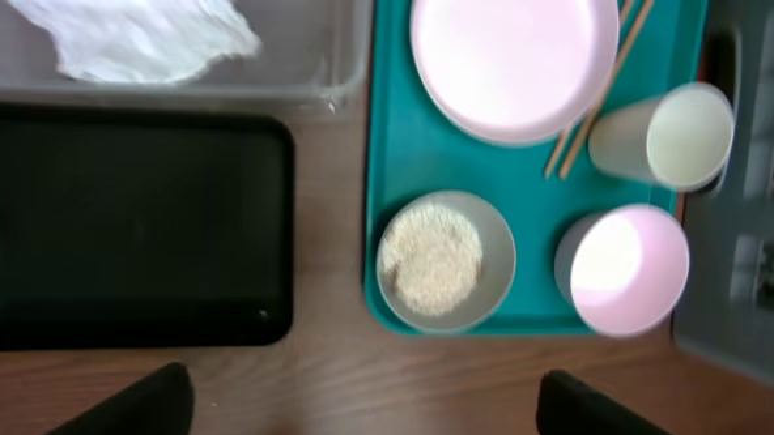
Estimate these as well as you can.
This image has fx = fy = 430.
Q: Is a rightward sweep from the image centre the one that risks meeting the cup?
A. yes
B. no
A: A. yes
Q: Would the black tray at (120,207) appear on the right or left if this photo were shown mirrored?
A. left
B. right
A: B. right
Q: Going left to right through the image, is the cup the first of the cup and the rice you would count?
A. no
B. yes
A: A. no
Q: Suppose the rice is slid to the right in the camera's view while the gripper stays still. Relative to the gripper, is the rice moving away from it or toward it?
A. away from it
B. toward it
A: A. away from it
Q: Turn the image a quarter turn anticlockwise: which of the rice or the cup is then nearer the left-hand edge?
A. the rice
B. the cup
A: B. the cup
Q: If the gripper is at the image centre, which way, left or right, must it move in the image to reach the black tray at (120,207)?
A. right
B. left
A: B. left
